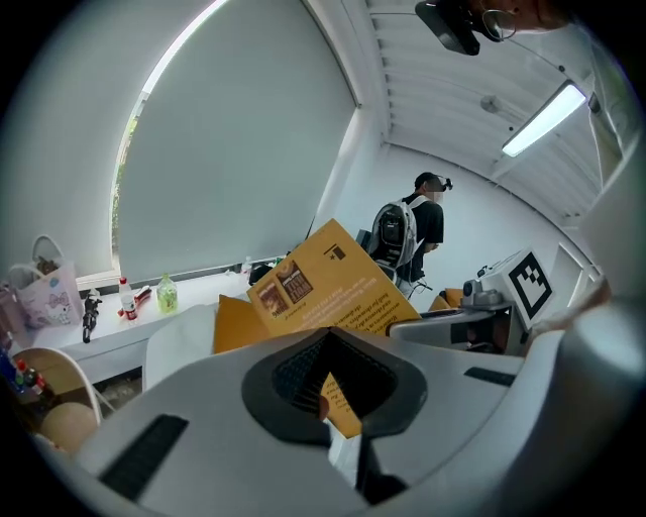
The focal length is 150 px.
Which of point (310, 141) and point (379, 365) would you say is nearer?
point (379, 365)

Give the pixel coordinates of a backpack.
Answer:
(402, 238)

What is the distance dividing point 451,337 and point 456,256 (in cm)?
283.3

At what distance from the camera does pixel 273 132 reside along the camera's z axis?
804 mm

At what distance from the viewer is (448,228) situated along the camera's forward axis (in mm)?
2053

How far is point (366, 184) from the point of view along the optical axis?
2307 millimetres

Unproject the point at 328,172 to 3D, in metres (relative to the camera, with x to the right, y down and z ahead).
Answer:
(0.039, -0.966, 1.608)

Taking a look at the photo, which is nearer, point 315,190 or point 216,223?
point 216,223

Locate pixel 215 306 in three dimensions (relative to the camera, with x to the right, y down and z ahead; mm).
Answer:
(-621, 283, 732)

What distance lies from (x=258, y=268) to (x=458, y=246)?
2.867 metres

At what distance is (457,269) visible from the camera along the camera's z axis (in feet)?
6.775

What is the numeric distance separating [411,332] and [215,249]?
3.475 feet

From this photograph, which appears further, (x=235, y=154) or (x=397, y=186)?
(x=397, y=186)

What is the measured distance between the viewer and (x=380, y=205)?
238.2 centimetres

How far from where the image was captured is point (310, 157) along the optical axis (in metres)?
1.234

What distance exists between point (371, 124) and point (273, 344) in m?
2.364

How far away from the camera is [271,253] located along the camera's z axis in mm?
1366

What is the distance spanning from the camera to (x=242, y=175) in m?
0.790
